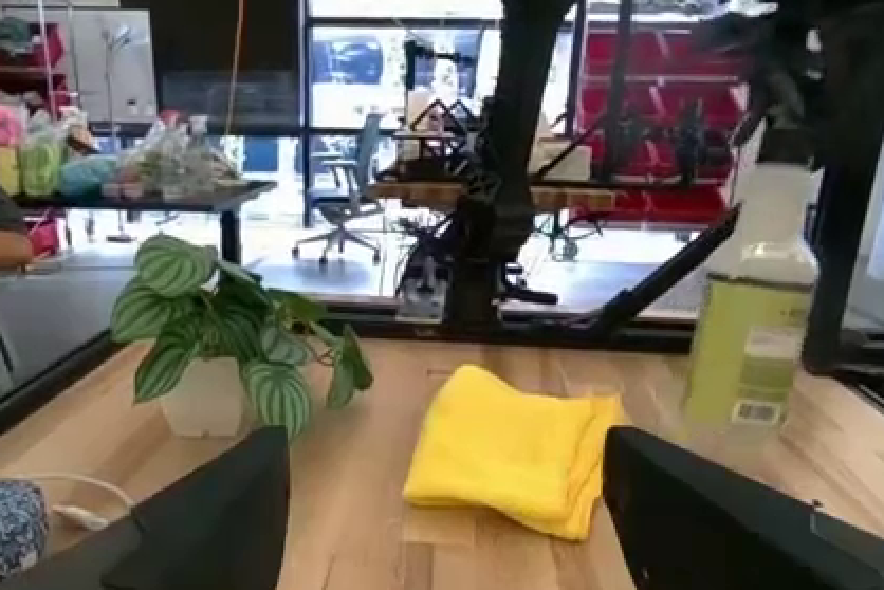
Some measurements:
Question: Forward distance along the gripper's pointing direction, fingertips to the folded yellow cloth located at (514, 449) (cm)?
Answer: 30.7 cm.

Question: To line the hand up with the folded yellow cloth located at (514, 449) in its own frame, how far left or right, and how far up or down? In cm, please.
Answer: Right by 6.9 cm, then down by 16.5 cm.

